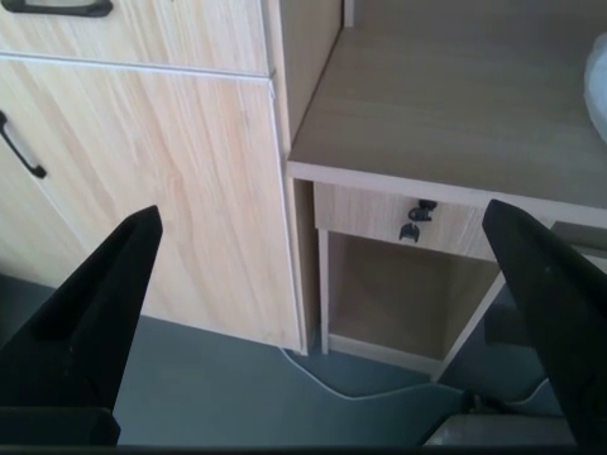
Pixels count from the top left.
- how far away is pixel [134, 128] from the camera in this shot
Give it in inches. Leave out the unit.
= 20.1
- How far does the camera sit from pixel [244, 32] (inches)? Leave out the unit.
= 14.8
- please estimate depth for pixel [433, 175]
Give it in inches. Leave out the unit.
= 18.4
- Based on this photo, what's the distance between pixel [383, 254] and pixel [134, 128] (inches)? Leave out the unit.
= 28.7
- Can you tell how far pixel [383, 254] is from the camera (inches)? Leave out the unit.
= 42.1
- Tell me the distance from the viewpoint to pixel [583, 368]. Give it in inches. Leave out the unit.
= 3.4
- Give me the direct distance from pixel [583, 368] to pixel [473, 143]. Give it in inches. Leave out the unit.
= 17.8
